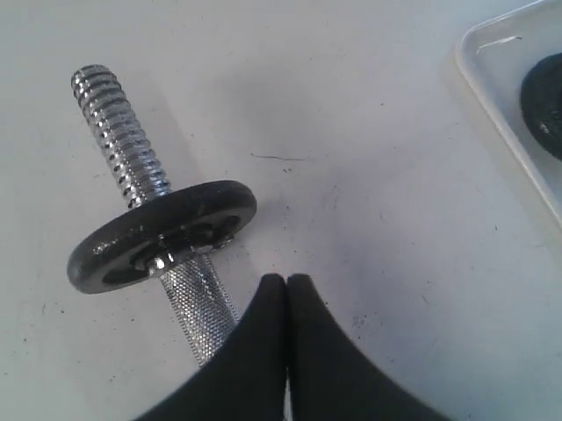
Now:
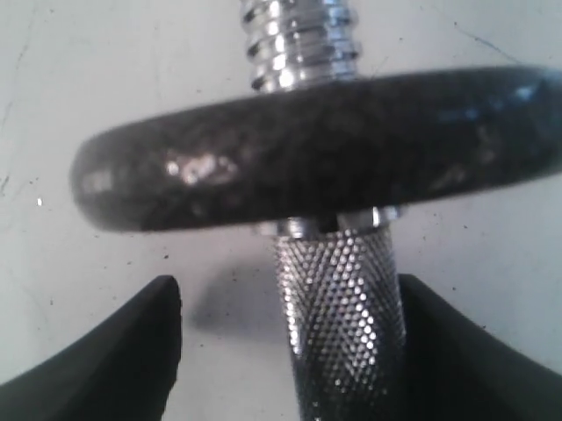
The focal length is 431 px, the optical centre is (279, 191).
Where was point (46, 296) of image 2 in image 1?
[77, 358]
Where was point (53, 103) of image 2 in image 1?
[60, 256]
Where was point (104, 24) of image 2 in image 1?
[78, 210]
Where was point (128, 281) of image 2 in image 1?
[119, 336]
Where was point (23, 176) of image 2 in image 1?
[53, 298]
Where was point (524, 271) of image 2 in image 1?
[339, 260]
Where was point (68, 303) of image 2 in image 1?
[89, 358]
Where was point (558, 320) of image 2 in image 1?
[371, 281]
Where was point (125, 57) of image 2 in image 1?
[92, 222]
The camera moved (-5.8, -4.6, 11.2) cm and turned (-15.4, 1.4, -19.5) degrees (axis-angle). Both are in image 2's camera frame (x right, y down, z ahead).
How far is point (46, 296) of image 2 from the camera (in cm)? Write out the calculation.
Same point in image 1: (77, 358)
Lens distortion: small
With the camera's turn undone = (77, 358) rotated by (15.4, -1.4, 19.5) degrees = (49, 163)
Disparity in y = 163 − 296 = -133 px
Pixels from centre = 163 − 191 = -28 px
Depth = (focal length × move down − pixels from centre × move ahead) / disparity = (431 × (-4.6) − (-28) × 11.2) / (-133) = (-1982.6 − (-313.6)) / (-133) = -1669 / (-133) = 12.5 cm
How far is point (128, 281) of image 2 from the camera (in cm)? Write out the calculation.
Same point in image 1: (119, 336)
Lens distortion: small
With the camera's turn undone = (119, 336) rotated by (15.4, -1.4, 19.5) degrees = (94, 157)
Disparity in y = 157 − 281 = -124 px
Pixels from centre = 157 − 191 = -34 px
Depth = (focal length × move down − pixels from centre × move ahead) / disparity = (431 × (-4.6) − (-34) × 11.2) / (-124) = (-1982.6 − (-380.8)) / (-124) = -1601.8 / (-124) = 12.9 cm
